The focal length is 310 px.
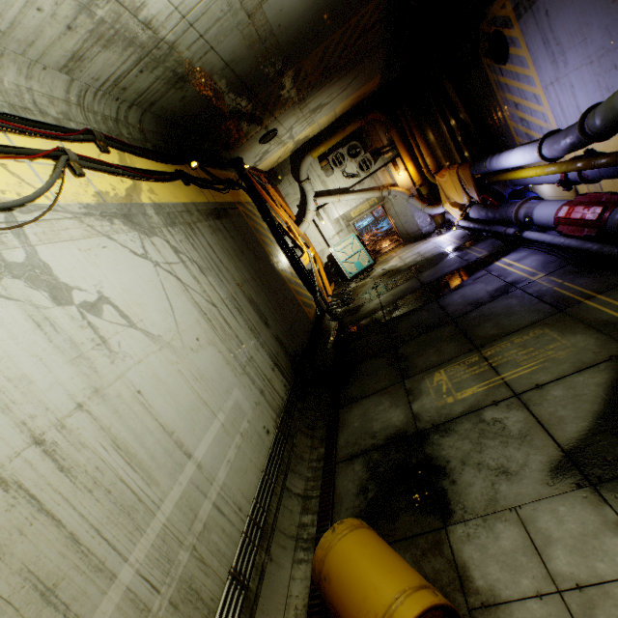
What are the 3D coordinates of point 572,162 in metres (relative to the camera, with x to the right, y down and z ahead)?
(5.36, -2.98, 6.29)

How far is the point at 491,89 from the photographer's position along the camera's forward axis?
9.39 m

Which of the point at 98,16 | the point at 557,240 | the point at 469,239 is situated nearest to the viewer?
the point at 98,16

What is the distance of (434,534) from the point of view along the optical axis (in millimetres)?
3439

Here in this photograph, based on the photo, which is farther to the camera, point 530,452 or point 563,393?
point 563,393

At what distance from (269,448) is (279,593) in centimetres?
176

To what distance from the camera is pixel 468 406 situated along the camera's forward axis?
15.5 ft

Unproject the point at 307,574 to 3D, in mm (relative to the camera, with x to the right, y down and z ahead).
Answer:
(-18, 3296, 3842)

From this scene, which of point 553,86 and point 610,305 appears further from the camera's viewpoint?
point 553,86

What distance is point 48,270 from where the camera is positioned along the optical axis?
3213 mm

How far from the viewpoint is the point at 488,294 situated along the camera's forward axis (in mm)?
7328

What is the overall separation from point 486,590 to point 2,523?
3.89 meters

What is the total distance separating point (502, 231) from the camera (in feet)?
31.5

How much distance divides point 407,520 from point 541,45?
9.85 meters

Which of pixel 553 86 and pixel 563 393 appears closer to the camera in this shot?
pixel 563 393

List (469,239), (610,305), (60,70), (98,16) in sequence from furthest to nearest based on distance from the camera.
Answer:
(469,239) → (610,305) → (60,70) → (98,16)

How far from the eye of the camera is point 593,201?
6.55 metres

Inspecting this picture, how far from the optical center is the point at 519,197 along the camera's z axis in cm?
1077

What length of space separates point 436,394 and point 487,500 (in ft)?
6.67

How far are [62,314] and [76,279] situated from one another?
1.69ft

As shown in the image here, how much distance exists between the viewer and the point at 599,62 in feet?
19.2

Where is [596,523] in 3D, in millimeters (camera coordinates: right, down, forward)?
(2573, 1924, 2768)

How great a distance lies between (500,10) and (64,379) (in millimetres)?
11415
